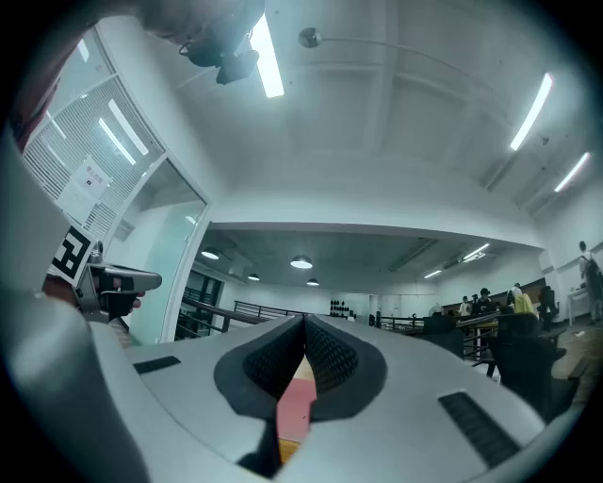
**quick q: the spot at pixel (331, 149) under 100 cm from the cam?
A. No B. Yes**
A

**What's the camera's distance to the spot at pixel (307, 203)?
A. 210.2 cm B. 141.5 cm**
A

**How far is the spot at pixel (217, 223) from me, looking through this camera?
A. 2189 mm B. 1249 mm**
A

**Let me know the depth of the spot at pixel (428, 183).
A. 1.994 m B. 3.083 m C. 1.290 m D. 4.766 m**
A

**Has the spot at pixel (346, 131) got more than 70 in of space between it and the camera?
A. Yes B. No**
A

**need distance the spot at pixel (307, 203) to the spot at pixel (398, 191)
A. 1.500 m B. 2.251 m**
A

